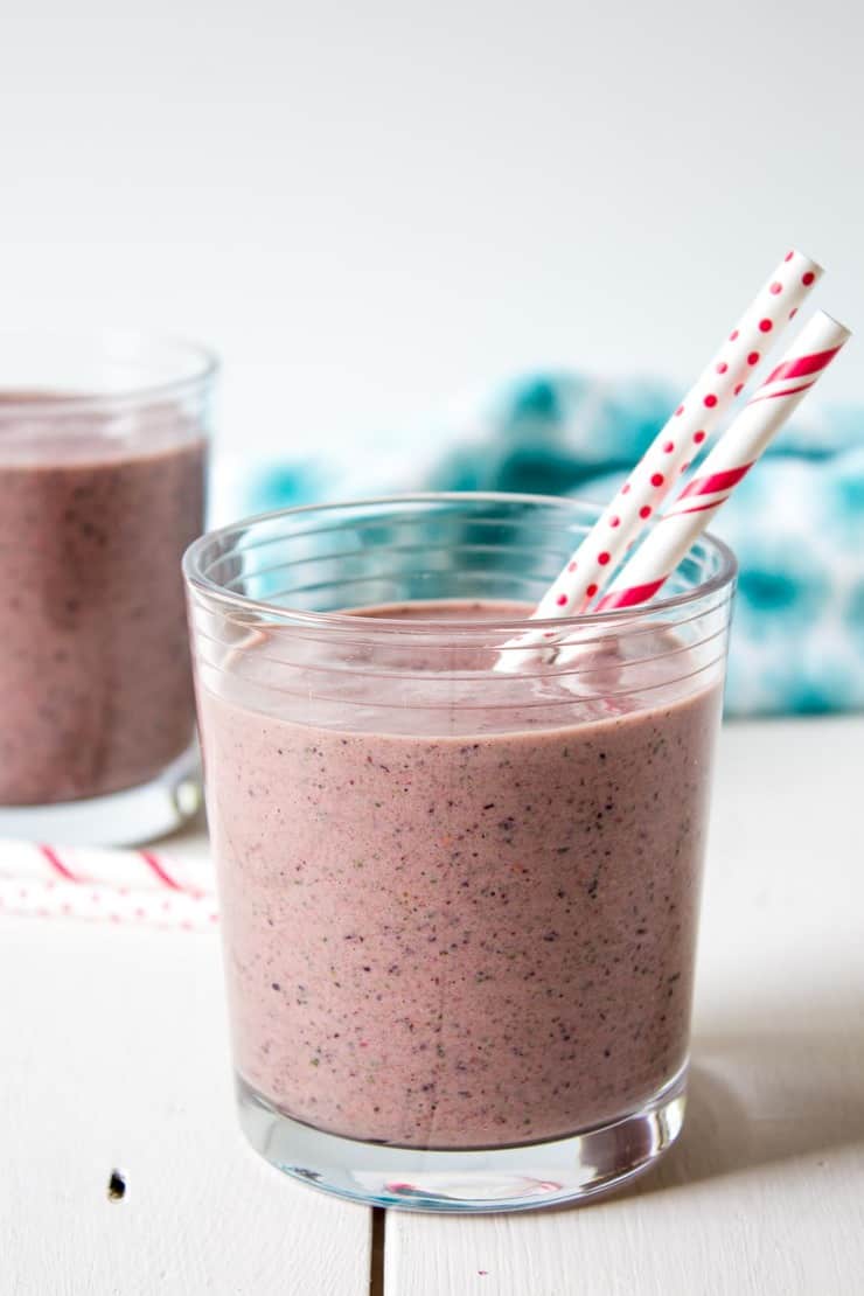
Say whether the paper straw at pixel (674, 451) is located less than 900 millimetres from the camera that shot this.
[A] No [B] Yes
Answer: B
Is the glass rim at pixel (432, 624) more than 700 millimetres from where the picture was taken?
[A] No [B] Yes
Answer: A
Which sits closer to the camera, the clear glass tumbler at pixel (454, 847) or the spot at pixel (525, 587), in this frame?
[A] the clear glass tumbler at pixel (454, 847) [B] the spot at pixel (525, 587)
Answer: A
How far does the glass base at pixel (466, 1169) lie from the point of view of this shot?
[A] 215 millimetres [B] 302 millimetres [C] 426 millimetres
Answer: C
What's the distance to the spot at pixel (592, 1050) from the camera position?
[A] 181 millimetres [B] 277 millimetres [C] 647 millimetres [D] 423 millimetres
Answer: D
